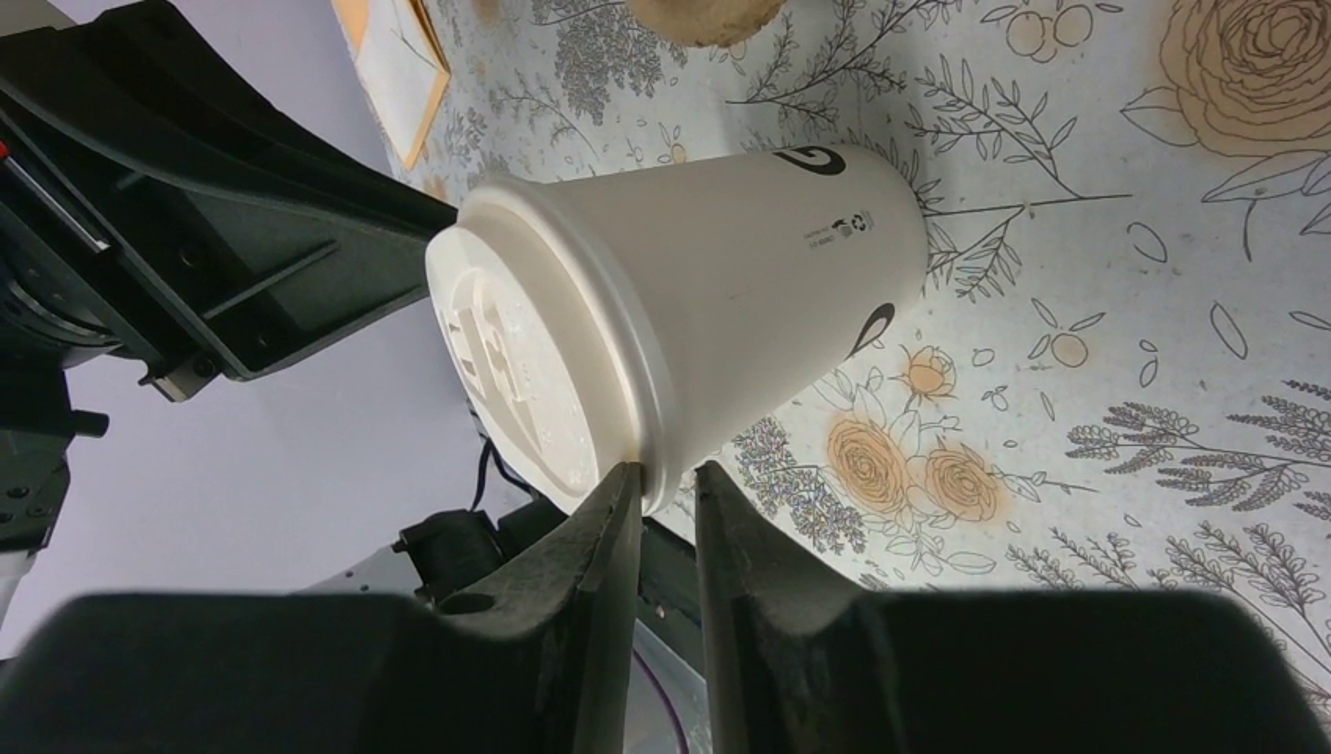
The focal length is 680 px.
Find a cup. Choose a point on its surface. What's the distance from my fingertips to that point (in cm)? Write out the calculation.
Where the fingertips would meet: pixel (668, 468), depth ~ 14.9 cm
Cup: pixel (653, 297), depth ~ 14.0 cm
Forward = object depth - fingertip depth = 14.0 - 14.9 = -0.9 cm
Right of the fingertips ~ -0.3 cm
Down from the fingertips ~ -3.6 cm
Distance = sqrt(forward**2 + right**2 + down**2) = sqrt((-0.9)**2 + (-0.3)**2 + (-3.6)**2) = 3.7 cm
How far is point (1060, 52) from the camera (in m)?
0.149
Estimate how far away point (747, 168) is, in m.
0.178
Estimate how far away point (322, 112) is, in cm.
68.6
